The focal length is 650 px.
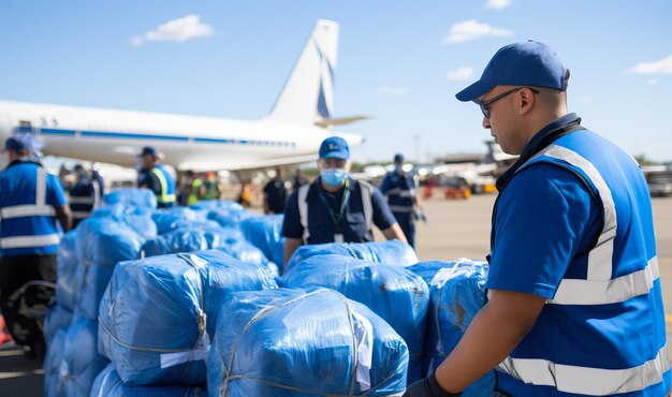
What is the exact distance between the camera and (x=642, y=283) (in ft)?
5.60

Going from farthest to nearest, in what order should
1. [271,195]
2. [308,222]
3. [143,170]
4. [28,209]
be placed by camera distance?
1. [271,195]
2. [143,170]
3. [28,209]
4. [308,222]

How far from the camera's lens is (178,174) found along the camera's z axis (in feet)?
100

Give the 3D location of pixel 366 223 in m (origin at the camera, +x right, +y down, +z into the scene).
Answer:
(0.24, 0.19, 5.00)

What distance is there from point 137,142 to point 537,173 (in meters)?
27.1

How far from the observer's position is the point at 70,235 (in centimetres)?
577

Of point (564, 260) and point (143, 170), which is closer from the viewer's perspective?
point (564, 260)

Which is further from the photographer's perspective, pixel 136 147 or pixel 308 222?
pixel 136 147

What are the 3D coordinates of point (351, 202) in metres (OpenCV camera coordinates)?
(0.12, 0.03, 5.02)

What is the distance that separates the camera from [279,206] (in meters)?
16.2

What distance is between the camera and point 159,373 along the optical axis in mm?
3061

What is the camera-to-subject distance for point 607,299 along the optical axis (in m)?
1.64

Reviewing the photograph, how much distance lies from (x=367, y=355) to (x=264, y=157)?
31546 millimetres

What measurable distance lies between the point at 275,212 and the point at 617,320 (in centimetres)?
1490

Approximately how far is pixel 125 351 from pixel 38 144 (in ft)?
12.4

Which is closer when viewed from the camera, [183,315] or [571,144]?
[571,144]

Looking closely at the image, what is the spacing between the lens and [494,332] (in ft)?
5.24

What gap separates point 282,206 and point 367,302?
13.5m

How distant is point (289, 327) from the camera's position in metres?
2.31

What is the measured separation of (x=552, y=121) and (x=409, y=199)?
8.47 meters

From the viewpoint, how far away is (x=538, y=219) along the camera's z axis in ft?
5.08

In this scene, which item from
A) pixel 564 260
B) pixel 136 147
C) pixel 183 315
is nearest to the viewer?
pixel 564 260

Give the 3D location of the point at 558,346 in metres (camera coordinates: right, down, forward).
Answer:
(0.57, 0.38, 1.67)
